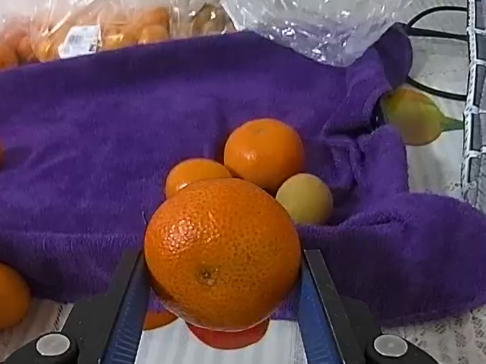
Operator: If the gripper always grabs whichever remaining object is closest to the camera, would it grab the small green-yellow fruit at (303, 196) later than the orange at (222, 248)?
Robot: yes
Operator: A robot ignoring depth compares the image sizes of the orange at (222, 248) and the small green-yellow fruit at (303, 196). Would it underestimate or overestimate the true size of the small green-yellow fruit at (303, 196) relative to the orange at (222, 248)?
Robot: underestimate
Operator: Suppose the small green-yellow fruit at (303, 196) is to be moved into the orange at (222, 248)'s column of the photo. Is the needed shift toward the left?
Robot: yes
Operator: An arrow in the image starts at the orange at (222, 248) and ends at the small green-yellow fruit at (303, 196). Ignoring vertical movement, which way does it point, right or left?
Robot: right
